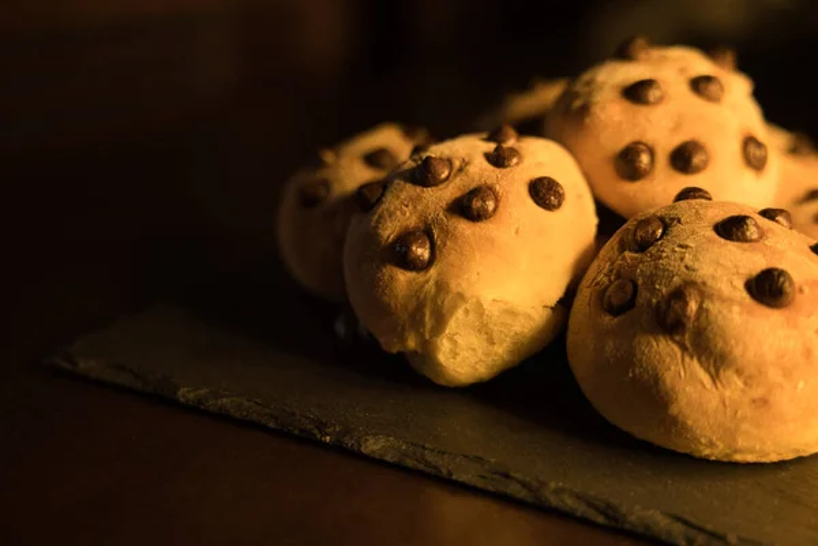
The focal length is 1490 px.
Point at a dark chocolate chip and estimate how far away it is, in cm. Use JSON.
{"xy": [679, 309], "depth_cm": 35.7}
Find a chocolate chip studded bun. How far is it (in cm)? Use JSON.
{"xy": [472, 253], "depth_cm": 38.4}
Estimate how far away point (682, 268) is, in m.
0.365
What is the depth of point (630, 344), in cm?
36.4
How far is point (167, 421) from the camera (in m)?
0.400
